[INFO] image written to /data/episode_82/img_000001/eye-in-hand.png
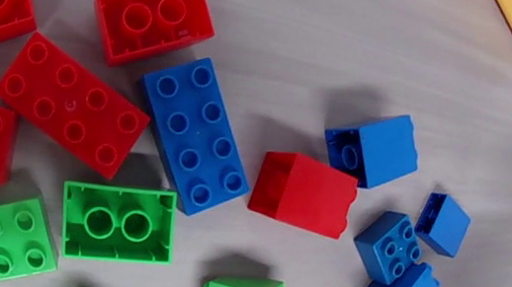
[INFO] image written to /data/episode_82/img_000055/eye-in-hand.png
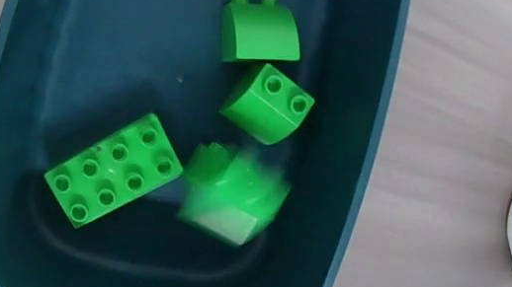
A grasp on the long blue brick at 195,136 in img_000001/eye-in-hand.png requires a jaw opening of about 3.3 centimeters.
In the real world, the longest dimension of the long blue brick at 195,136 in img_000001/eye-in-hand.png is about 6.4 centimeters.
